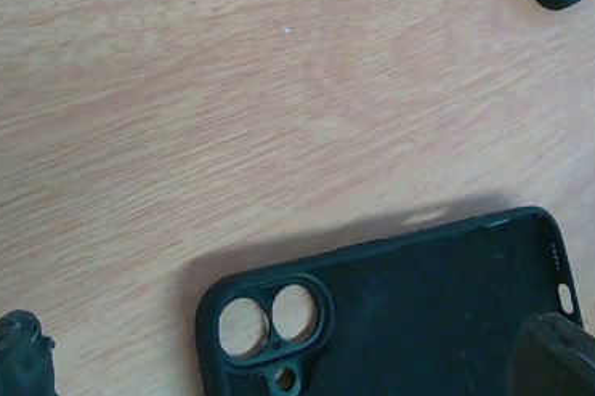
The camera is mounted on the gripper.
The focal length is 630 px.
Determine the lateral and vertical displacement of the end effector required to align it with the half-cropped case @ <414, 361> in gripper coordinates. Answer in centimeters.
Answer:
4.2 cm to the right and 8.7 cm down
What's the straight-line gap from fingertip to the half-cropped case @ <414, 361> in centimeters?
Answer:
12.5 cm
